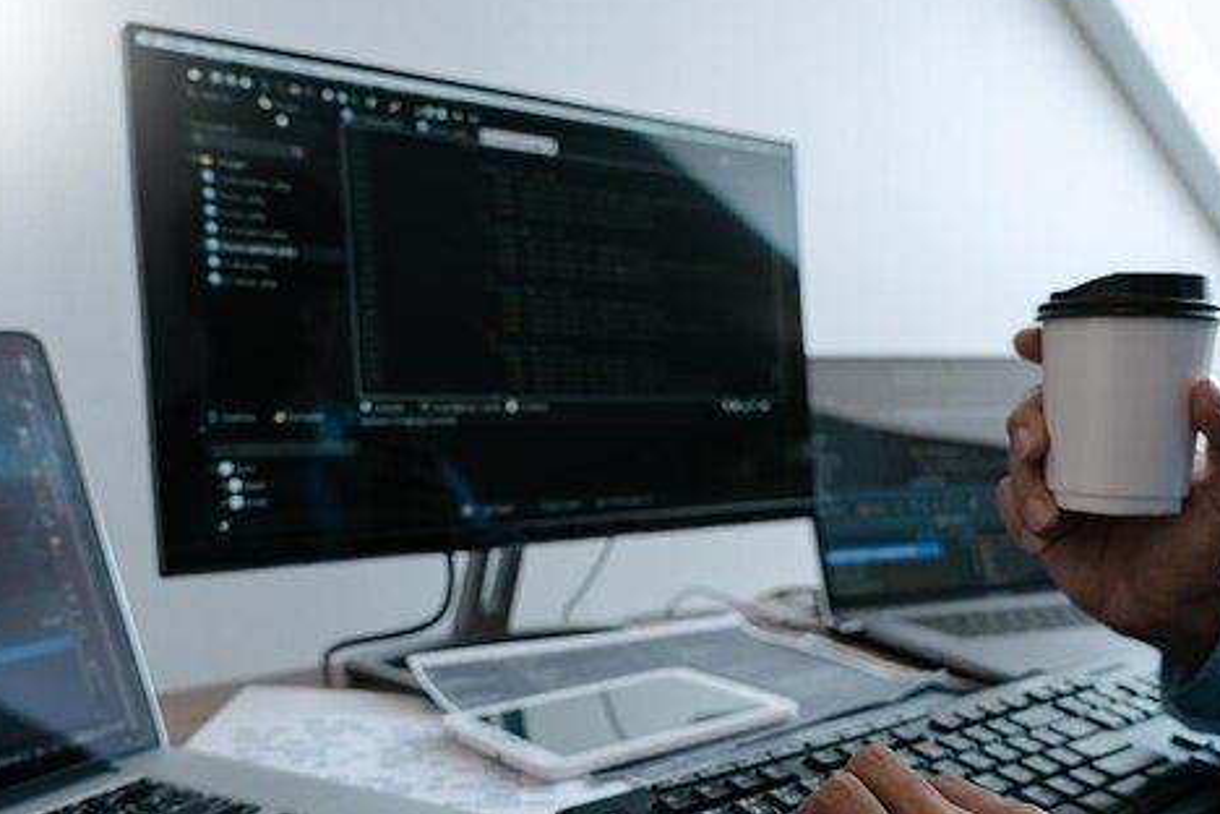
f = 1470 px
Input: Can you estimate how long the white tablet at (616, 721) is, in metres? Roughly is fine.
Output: 0.19 m
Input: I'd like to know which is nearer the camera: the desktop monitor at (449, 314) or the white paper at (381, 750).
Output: the white paper
